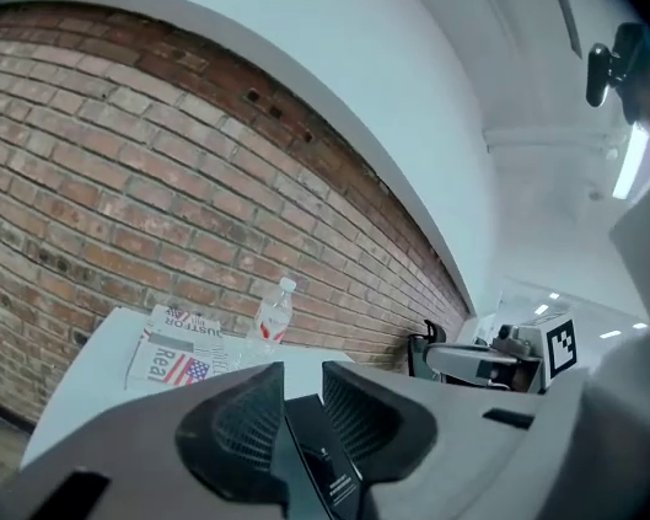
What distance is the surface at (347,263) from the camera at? About 68.3 cm.
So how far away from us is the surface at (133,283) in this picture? The surface at (133,283) sits about 29.7 cm away.
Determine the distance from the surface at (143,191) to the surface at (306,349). Around 68.3 cm.
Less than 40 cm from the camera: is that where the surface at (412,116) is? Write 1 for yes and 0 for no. 0
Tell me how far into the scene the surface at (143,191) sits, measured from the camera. Depth: 28.7 cm.
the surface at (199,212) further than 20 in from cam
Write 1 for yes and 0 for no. 0
